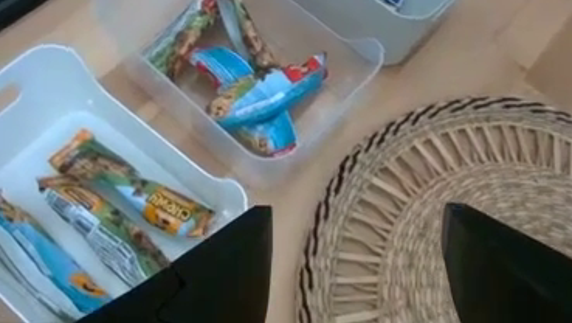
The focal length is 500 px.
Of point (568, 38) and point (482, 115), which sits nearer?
point (482, 115)

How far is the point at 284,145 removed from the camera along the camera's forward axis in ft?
1.327

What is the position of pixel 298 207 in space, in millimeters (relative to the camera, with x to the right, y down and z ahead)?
(10, 36, 406)

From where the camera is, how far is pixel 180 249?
363 millimetres

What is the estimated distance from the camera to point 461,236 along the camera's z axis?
92 mm

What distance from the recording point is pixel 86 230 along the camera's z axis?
1.160 feet

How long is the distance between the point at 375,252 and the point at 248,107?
0.493ft

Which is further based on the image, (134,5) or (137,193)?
(134,5)

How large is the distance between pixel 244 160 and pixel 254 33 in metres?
0.113

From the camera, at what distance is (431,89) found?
1.526 ft

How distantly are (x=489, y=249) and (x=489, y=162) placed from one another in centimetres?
38.5

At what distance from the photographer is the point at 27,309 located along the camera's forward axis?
0.972 feet

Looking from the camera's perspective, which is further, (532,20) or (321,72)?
(532,20)

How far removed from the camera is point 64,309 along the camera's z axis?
32.2cm

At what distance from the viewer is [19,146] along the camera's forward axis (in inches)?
15.24

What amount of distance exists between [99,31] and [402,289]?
0.340 metres

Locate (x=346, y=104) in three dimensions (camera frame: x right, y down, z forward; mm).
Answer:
(46, -43, 377)

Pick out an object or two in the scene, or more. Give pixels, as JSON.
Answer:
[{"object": "bins", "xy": [307, 56]}]
